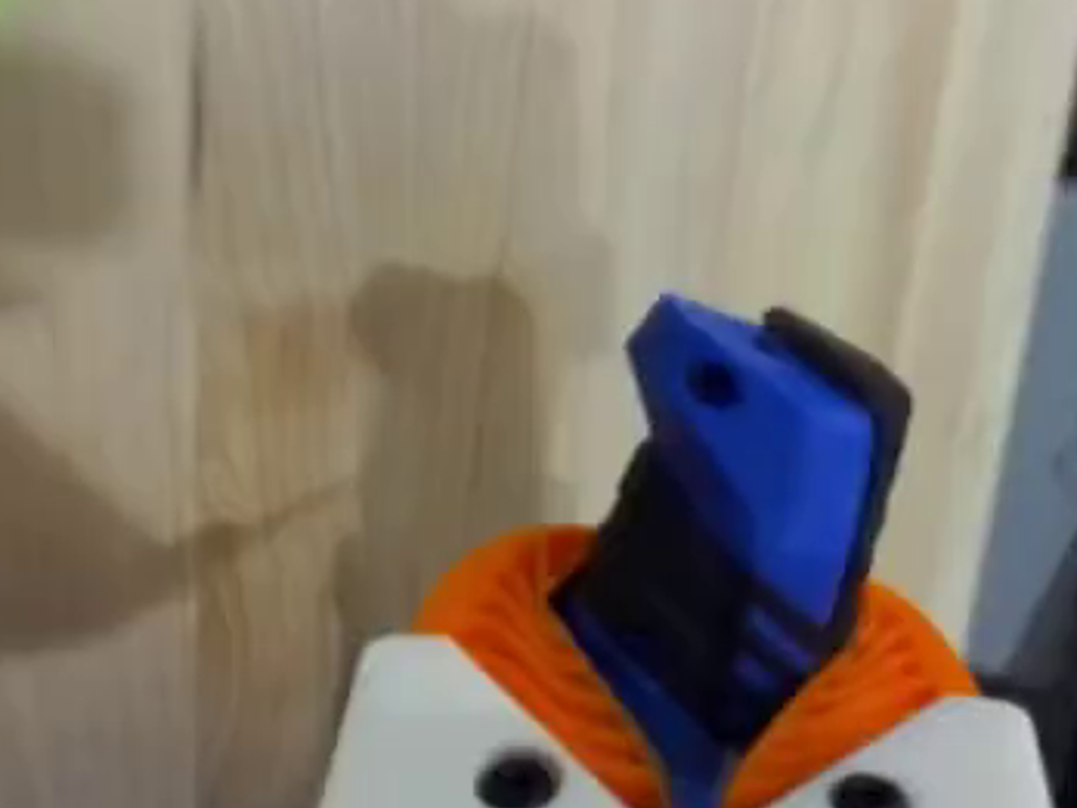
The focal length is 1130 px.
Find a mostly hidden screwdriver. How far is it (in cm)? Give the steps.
Position in the image: (741, 534)
Edge pixels: (587, 558), (851, 637)
Apparent size = √((851 - 587)² + (637 - 558)²) = 276 px
Physical size ≈ 4.2 cm
Depth = focal length × physical size / apparent size = 1130 × 4.2 / 276 = 17.2 cm
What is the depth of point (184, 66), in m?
0.186
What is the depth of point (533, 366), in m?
0.257
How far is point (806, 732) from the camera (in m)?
0.159
